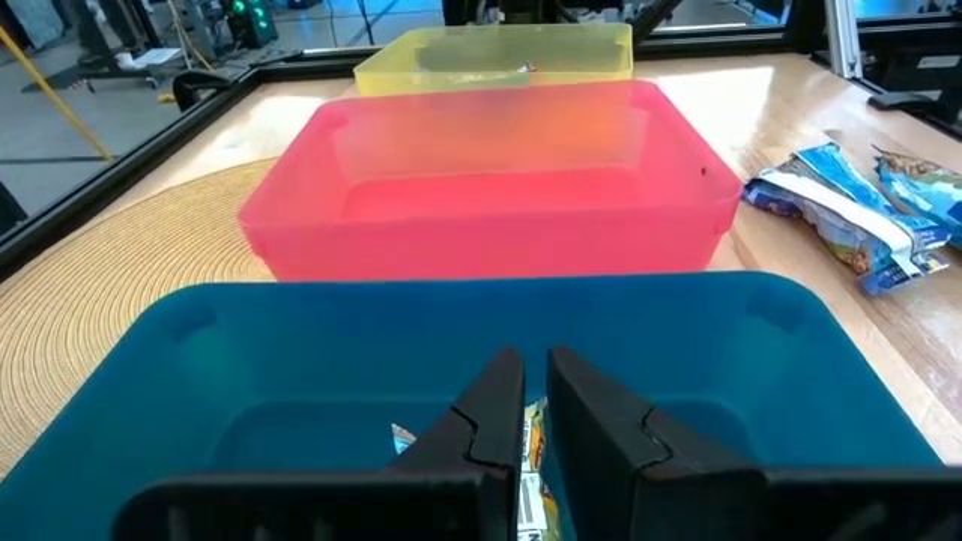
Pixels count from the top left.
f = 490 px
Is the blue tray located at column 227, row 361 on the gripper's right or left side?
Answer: left
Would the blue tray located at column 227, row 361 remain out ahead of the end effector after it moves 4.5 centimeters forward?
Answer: yes
